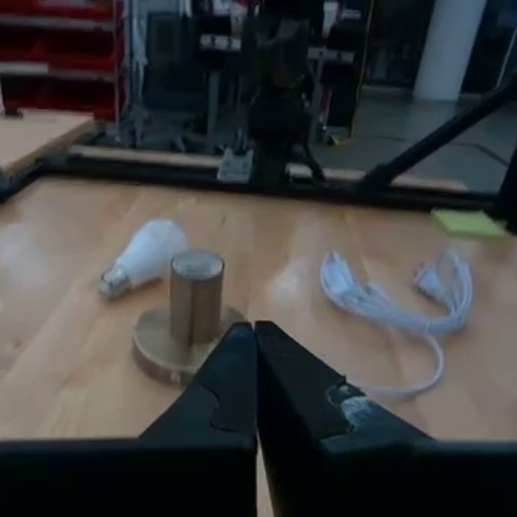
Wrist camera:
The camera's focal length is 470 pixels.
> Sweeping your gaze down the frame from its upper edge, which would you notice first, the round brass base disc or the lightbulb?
The lightbulb
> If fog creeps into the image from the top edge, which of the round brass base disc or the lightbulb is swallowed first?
The lightbulb
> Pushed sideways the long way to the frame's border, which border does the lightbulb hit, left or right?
Right
